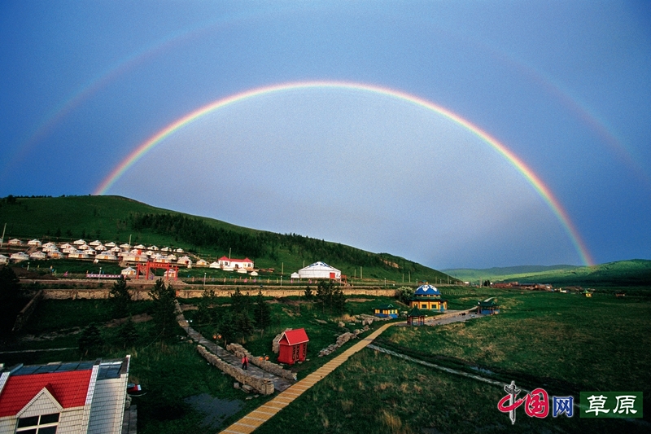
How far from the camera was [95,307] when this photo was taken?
134 ft

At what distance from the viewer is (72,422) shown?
41.0ft

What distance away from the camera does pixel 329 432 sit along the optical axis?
1658 cm

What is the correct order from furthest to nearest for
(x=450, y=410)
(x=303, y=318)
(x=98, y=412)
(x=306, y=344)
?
(x=303, y=318) → (x=306, y=344) → (x=450, y=410) → (x=98, y=412)

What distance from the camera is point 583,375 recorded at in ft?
90.7

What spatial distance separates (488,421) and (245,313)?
82.2 ft

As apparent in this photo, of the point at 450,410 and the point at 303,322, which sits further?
the point at 303,322

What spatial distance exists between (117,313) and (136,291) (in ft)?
38.4

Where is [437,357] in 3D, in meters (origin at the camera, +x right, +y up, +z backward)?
(11.09, -13.87, -32.78)

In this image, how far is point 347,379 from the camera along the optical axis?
80.9ft

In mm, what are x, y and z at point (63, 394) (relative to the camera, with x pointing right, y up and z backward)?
(-9953, -6749, -12586)

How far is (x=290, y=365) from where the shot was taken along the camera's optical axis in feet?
91.1

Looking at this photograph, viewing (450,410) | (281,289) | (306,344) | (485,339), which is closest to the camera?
(450,410)

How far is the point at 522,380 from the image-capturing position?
25.9 m

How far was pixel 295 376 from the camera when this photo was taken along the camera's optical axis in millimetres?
24094

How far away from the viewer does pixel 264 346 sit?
33062 millimetres

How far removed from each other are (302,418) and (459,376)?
49.3ft

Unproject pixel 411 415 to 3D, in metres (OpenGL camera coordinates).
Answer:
(4.99, -11.53, -19.22)

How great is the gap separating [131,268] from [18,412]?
61281 mm

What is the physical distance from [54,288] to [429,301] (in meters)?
66.5

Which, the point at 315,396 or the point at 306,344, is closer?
the point at 315,396

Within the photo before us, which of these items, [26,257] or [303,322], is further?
[26,257]

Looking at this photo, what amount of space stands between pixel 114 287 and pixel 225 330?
1559cm
